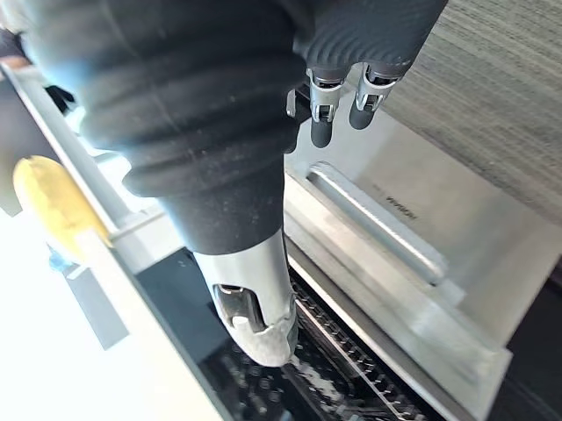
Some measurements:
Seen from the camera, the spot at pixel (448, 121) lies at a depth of 58.3 cm.
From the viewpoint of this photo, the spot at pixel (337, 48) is 7.0 cm away.
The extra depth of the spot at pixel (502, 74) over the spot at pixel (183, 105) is 43.5 cm.
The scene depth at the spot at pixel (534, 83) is 45.2 cm.
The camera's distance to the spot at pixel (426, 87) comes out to 58.4 cm.
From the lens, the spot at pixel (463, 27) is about 48.9 cm away.
